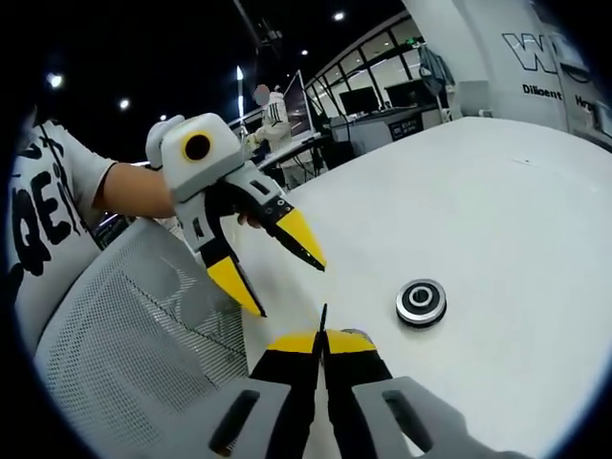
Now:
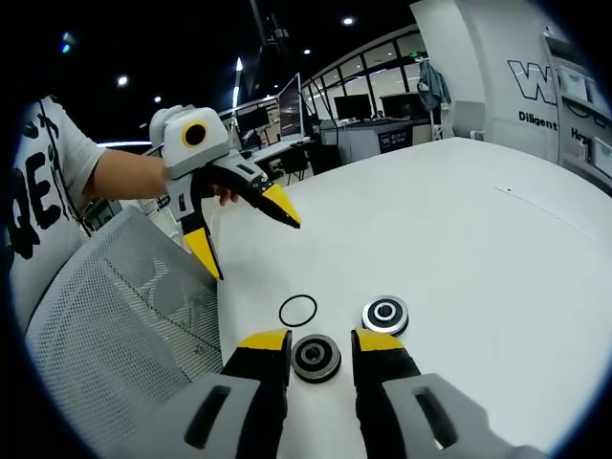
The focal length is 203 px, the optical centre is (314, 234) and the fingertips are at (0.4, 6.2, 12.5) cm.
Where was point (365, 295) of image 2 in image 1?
[396, 282]
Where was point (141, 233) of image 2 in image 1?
[158, 244]
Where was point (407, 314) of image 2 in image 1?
[445, 297]
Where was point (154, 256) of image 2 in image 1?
[177, 268]
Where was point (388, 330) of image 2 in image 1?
[425, 317]
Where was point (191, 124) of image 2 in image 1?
[191, 136]
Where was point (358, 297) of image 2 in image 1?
[389, 286]
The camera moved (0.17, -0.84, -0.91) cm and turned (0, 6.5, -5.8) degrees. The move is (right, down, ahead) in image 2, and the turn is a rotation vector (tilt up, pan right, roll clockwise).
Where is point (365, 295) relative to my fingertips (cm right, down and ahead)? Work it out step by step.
In image 1: (396, 282)
Lens distortion: small
With the camera's turn undone = (396, 282) rotated by (0, -6.5, 5.8) degrees = (365, 287)
Shift in y = 287 − 295 = -8 px, too small to triangulate
Depth by eye ≈ 20.8 cm
Right of the camera ≈ 5.5 cm
Down from the camera ≈ 6.5 cm
From the fingertips = (right, down, depth) − fingertips = (5.5, 6.5, 20.8) − (0.4, 6.2, 12.5) = (5.1, 0.3, 8.3) cm
Is that point where the fingertips would close? no
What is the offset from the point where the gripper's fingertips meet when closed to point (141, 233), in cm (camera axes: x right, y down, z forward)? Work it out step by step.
In image 1: (158, 244)
Lens distortion: too large to triangulate
Depth by eye ≈ 20.7 cm
Right of the camera ≈ -24.5 cm
Down from the camera ≈ -0.1 cm
From the fingertips = (right, down, depth) − fingertips = (-24.5, -0.1, 20.7) − (0.4, 6.2, 12.5) = (-24.9, -6.3, 8.2) cm
Is that point where the fingertips would close? no
